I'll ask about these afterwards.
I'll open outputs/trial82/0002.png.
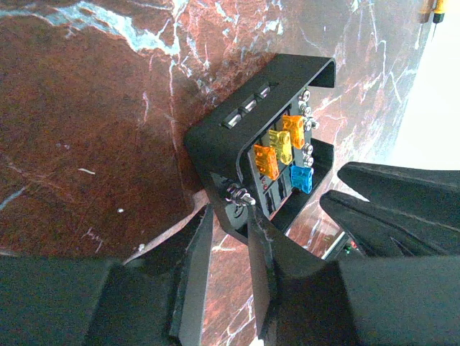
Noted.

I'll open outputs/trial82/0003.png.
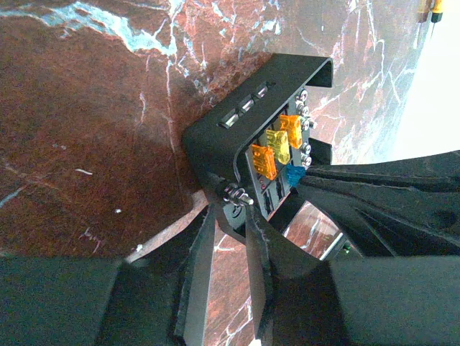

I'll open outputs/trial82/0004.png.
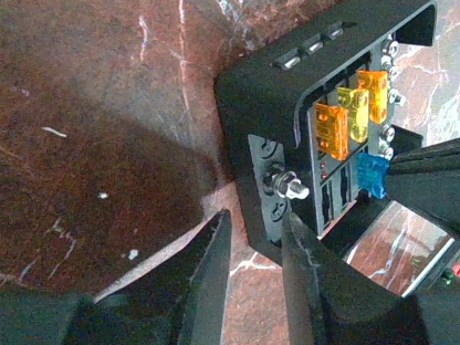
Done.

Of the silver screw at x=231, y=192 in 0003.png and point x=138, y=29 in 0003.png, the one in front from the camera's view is point x=138, y=29 in 0003.png.
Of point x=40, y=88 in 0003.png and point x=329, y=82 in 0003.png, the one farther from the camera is point x=329, y=82 in 0003.png.
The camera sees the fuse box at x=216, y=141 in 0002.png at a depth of 4.6 inches.
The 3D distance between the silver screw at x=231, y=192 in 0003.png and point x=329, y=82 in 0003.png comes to 3.2 inches.
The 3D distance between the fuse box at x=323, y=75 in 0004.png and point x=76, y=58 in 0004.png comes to 2.5 inches.
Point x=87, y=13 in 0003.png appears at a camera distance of 3.3 inches.
